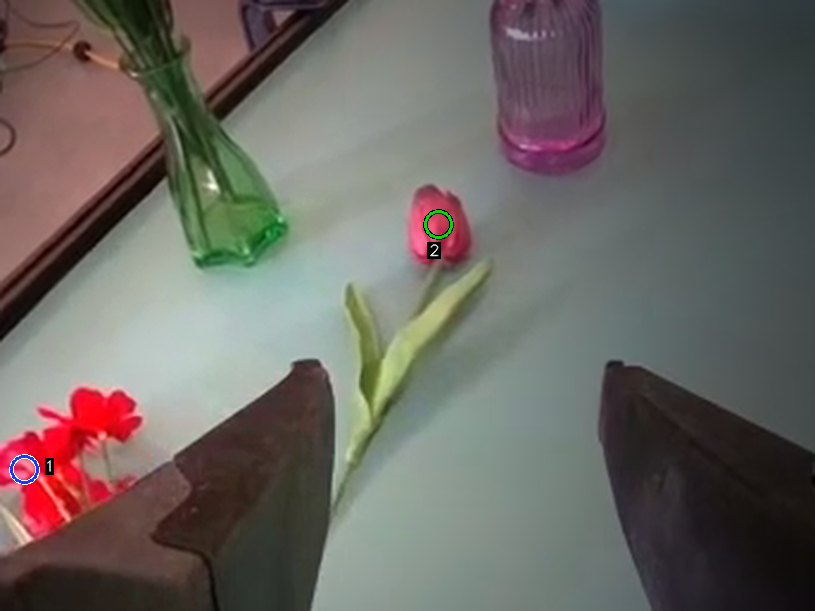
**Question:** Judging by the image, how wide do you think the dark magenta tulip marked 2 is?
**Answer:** 1.3 inches

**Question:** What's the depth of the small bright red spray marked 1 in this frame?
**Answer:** 13.1 inches

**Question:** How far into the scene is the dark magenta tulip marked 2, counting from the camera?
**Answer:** 16.1 inches

